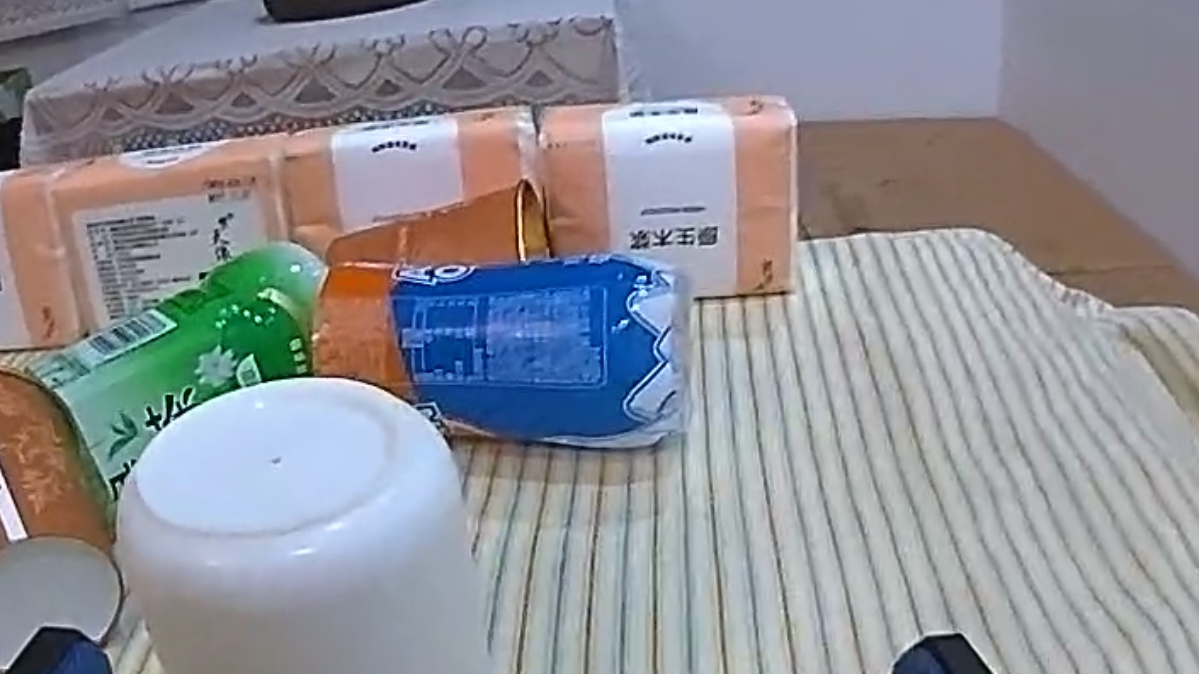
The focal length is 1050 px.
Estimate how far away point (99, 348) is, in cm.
35.0
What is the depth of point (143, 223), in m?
0.465
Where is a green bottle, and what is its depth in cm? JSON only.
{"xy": [201, 361], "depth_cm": 35.8}
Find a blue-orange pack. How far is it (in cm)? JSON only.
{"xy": [528, 342], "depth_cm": 34.2}
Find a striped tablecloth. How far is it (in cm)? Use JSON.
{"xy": [919, 564], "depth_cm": 29.6}
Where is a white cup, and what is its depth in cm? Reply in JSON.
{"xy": [320, 632], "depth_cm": 18.7}
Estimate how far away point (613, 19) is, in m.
1.067
